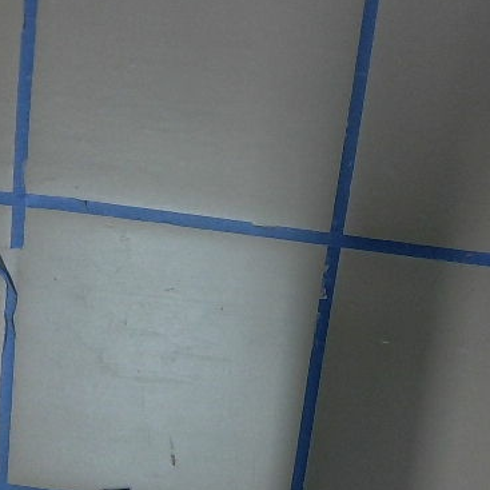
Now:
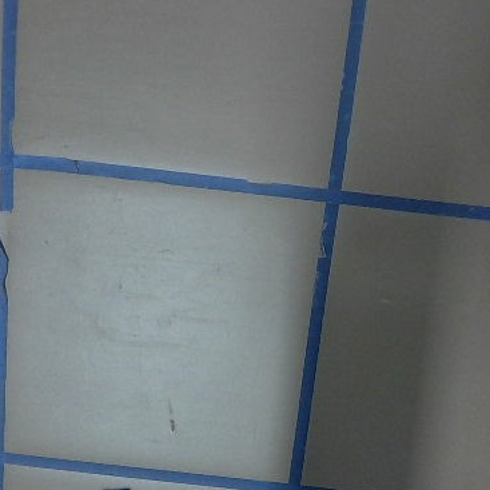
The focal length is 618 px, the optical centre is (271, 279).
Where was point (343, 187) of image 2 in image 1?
[345, 231]
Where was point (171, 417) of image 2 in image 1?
[172, 452]
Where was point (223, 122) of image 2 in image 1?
[230, 166]
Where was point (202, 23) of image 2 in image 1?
[211, 72]
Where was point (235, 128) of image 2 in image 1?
[241, 173]
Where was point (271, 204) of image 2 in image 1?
[275, 247]
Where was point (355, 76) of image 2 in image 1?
[358, 125]
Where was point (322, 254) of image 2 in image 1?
[323, 295]
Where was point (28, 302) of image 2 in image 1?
[35, 337]
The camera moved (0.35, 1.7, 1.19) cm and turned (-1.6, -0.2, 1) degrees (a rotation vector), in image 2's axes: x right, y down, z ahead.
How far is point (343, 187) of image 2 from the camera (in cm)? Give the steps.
Same point in image 1: (345, 231)
Lens distortion: small
Without the rotation = (345, 231) rotated by (1.6, 0.2, -1) degrees = (346, 212)
Disparity in y = 212 - 187 = 25 px
Pixels from centre = 212 - 279 = -67 px
Depth = (focal length · move down - pixels from centre · move ahead) / disparity = (618 · 1.7 - (-67) · 1.19) / 25 = (1050.6 - (-79.73)) / 25 = 1130.33 / 25 = 45.2 cm
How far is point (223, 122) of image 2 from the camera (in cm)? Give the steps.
Same point in image 1: (230, 166)
Lens distortion: small
Without the rotation = (230, 166) rotated by (1.6, 0.2, -1) degrees = (230, 149)
Disparity in y = 149 - 122 = 27 px
Pixels from centre = 149 - 279 = -130 px
Depth = (focal length · move down - pixels from centre · move ahead) / disparity = (618 · 1.7 - (-130) · 1.19) / 27 = (1050.6 - (-154.7)) / 27 = 1205.3 / 27 = 44.6 cm
